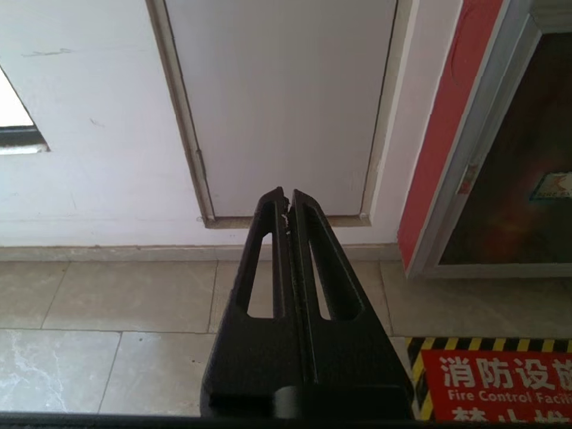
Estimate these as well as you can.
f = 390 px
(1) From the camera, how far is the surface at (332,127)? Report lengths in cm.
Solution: roughly 107.9 cm
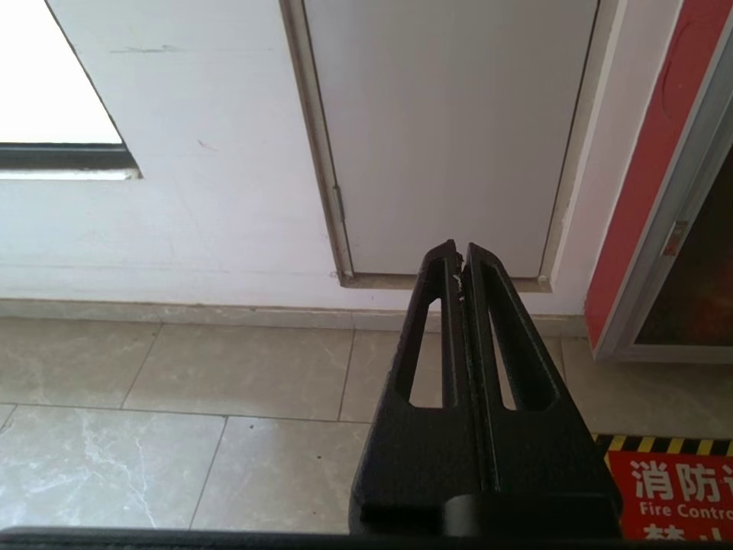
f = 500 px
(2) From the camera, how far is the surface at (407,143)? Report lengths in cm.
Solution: roughly 104.3 cm
